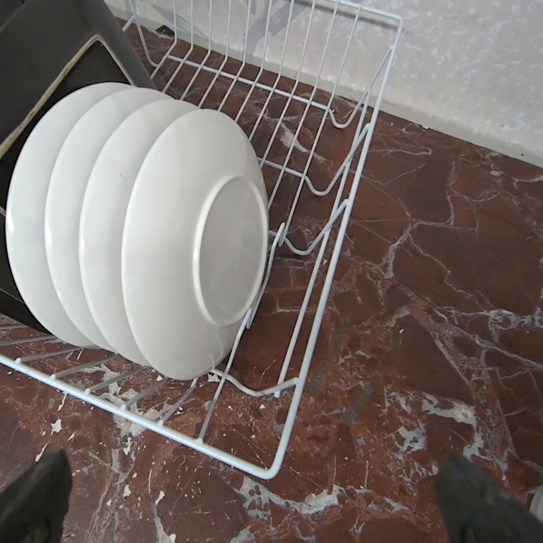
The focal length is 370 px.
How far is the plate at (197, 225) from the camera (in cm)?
25.9
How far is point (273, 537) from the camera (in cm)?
30.4
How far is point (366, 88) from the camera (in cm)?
53.1
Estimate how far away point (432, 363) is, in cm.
37.1
